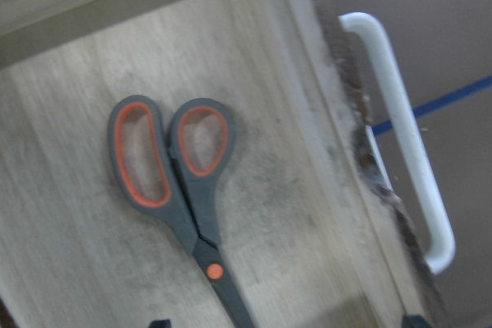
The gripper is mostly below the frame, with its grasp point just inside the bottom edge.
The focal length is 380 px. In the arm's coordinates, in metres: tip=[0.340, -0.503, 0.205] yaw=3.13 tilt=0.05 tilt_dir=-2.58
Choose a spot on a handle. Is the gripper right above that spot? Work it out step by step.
Handle: at (361, 23)
Spot straight below the gripper: (268, 263)
Error right in the picture: about 0.055 m
Error up in the picture: about 0.148 m
Picture right, in the arm's axes = (cos(yaw), sin(yaw)) = (cos(3.13), sin(3.13)) = (-1.000, 0.012)
Picture up, in the arm's axes = (-sin(yaw), cos(yaw)) = (-0.012, -1.000)
Move = error right * picture right + error up * picture up = 0.055 * (-1.000, 0.012) + 0.148 * (-0.012, -1.000) = (-0.057, -0.147) m
Target = tip + move = (0.340, -0.503) + (-0.057, -0.147) = (0.283, -0.650) m
Distance to move = sqrt((-0.057)^2 + (-0.147)^2) = 0.158 m
Lined up (within 0.02 m)? 0.158 >= 0.02, so no
